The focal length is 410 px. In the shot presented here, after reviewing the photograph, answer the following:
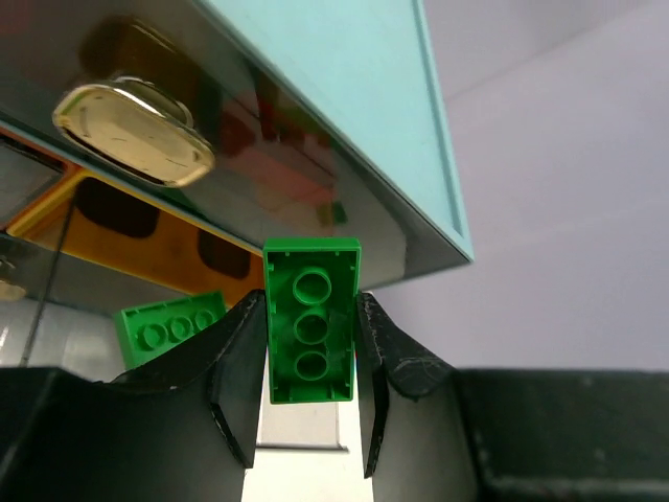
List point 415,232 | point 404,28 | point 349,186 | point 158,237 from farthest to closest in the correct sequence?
point 404,28
point 158,237
point 415,232
point 349,186

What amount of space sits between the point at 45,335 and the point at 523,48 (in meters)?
0.634

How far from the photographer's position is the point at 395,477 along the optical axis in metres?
0.072

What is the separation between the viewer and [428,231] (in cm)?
18.8

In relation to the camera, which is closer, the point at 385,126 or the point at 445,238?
the point at 385,126

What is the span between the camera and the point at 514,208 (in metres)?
0.580

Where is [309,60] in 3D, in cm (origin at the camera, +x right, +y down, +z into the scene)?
(-0.5, -6.2, 13.1)

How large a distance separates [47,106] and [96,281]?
132 millimetres

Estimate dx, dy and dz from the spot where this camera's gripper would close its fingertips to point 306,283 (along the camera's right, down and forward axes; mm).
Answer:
(-1, -7, -15)

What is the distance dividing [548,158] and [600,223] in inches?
4.36

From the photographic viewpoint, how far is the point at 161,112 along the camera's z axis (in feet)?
0.349

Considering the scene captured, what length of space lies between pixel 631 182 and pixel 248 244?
1.742 ft

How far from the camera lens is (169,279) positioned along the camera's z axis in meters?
0.235

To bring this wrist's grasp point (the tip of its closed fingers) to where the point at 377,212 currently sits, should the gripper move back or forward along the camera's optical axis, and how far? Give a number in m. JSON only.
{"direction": "forward", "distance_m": 0.022}

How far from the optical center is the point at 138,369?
0.079 metres

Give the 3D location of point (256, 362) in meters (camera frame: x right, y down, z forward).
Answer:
(-0.021, 0.032, 0.121)

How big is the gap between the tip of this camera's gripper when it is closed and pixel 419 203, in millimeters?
64

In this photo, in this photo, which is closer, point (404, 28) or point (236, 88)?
point (236, 88)

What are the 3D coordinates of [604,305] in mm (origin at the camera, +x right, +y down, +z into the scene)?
(351, 64, 513)

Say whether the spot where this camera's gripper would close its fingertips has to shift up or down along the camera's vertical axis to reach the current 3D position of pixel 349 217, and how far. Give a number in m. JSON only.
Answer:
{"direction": "up", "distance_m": 0.033}

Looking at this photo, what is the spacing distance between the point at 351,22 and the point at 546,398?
0.607ft

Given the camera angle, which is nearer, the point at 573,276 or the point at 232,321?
the point at 232,321

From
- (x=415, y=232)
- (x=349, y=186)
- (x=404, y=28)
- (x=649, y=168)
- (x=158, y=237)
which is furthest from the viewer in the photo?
(x=649, y=168)

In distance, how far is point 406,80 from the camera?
226 millimetres

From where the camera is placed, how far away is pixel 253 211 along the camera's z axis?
16.8 cm

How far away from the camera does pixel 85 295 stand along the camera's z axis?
240mm

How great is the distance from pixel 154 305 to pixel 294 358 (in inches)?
3.93
